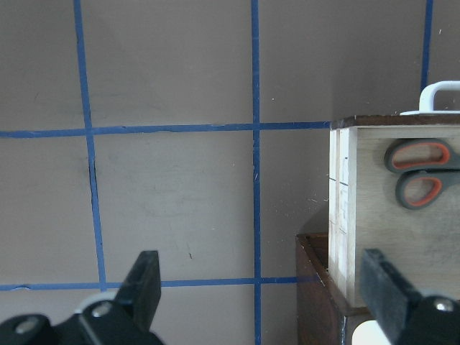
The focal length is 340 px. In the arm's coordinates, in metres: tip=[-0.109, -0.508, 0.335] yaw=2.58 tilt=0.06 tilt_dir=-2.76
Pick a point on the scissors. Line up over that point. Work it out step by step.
Scissors: at (427, 162)
Where the gripper would land: (240, 162)
Error right in the image ≈ 0.204 m
Error up in the image ≈ 0.012 m
Image right, in the arm's axes = (cos(yaw), sin(yaw)) = (cos(2.58), sin(2.58)) = (-0.846, 0.533)
Image up, in the arm's axes = (-sin(yaw), cos(yaw)) = (-0.533, -0.846)
Move = error right × image right + error up × image up = 0.204 × (-0.846, 0.533) + 0.012 × (-0.533, -0.846) = (-0.179, 0.099) m
Goal = tip + move = (-0.109, -0.508) + (-0.179, 0.099) = (-0.288, -0.409) m
Distance to move = √((-0.179)² + 0.099²) = 0.205 m
Lined up before the move (within 0.02 m)? 0.205 ≥ 0.02, so no
